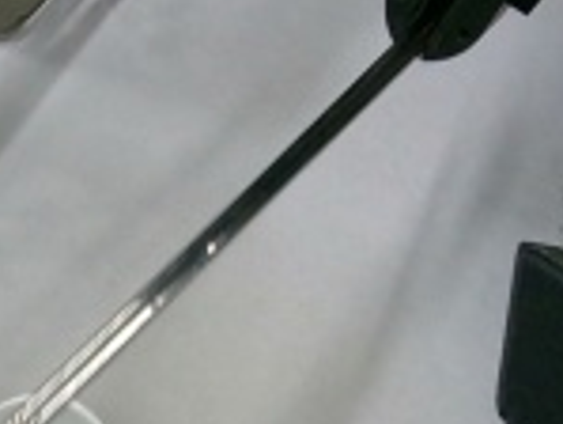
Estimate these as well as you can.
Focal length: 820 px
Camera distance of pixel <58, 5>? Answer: roughly 29.6 centimetres
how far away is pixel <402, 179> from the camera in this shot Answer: roughly 27.1 centimetres
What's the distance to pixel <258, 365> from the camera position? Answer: roughly 22.4 centimetres
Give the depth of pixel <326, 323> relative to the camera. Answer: roughly 23.5 centimetres
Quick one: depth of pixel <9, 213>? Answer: roughly 24.0 centimetres
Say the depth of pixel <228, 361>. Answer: roughly 22.3 centimetres
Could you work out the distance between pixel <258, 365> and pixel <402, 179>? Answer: roughly 8.3 centimetres
